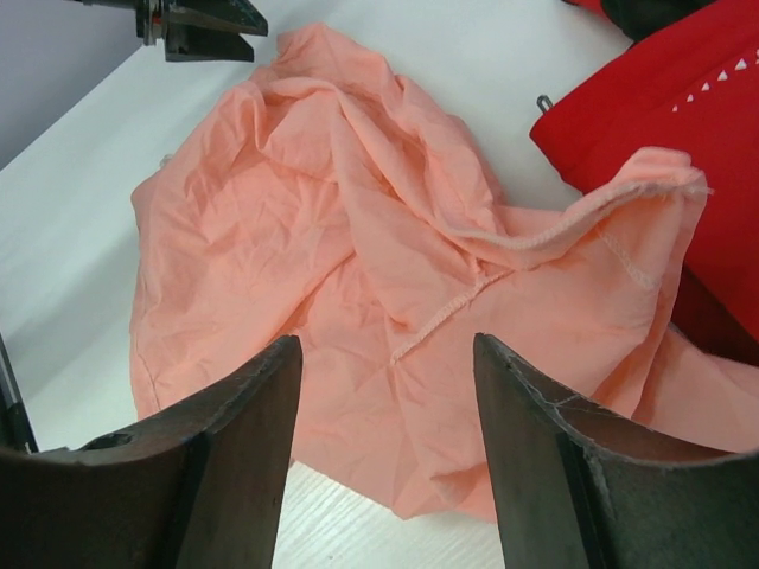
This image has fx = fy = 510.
Compute the distance between the fingertips and the paler pink garment at (x=329, y=231).
approximately 0.233 metres
Compute the distance between the fingertips and the fabric at (x=754, y=88).
approximately 0.233 metres
